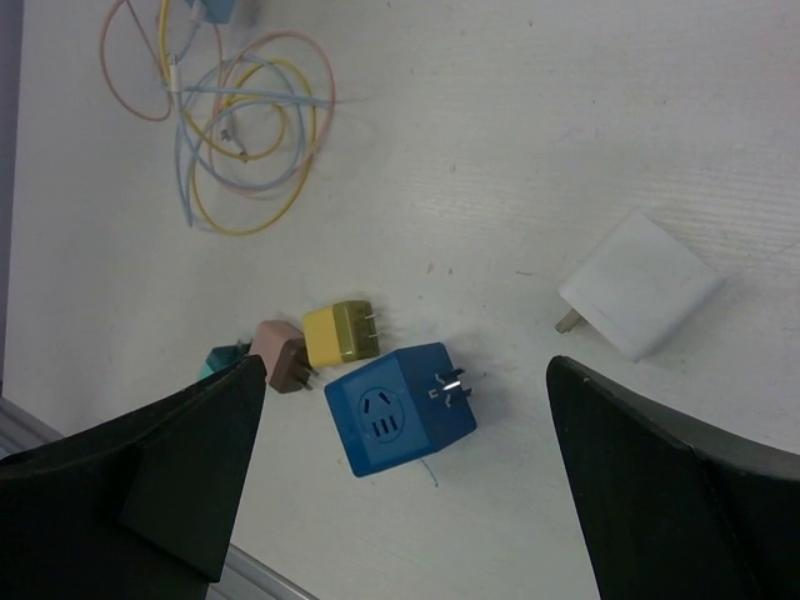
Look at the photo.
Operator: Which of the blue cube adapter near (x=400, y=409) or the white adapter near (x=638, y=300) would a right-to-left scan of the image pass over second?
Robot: the blue cube adapter
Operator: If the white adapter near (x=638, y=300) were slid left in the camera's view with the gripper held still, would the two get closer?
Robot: yes
